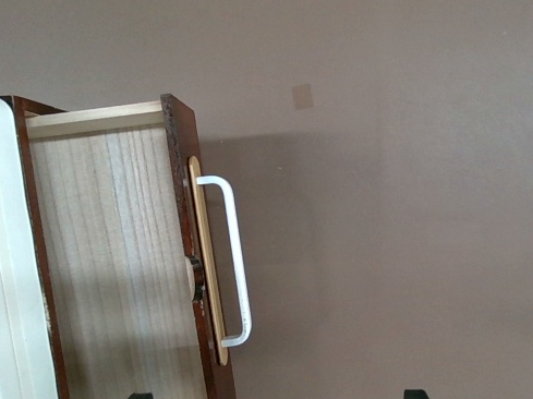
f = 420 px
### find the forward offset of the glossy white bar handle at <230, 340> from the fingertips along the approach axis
24.4 cm

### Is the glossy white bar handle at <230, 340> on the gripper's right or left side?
Left

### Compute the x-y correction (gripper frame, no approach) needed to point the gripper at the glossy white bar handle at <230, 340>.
Left: 6.2 cm / down: 8.6 cm

